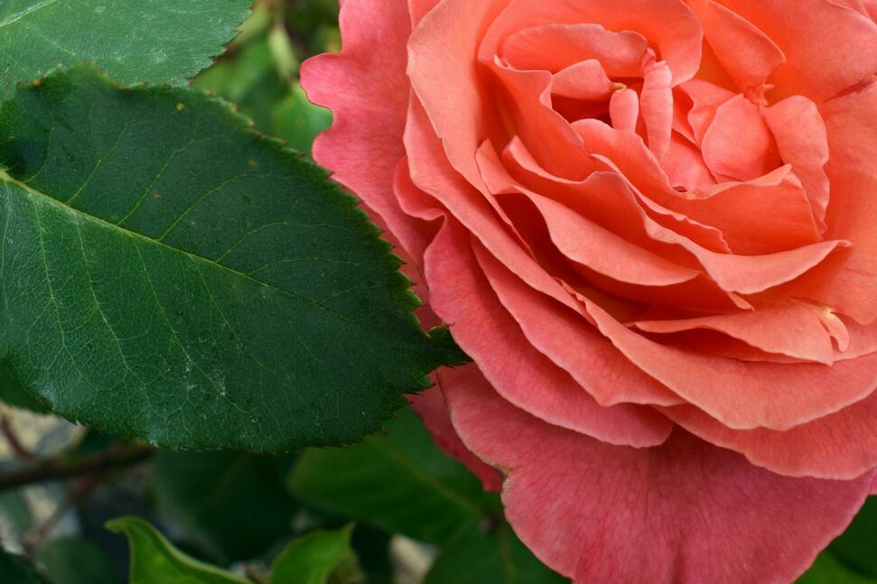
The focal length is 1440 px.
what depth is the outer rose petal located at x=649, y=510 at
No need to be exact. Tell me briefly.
That's 19 cm.
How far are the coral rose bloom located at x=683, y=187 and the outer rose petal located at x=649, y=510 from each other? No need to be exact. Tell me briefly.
I'd say 4 cm.
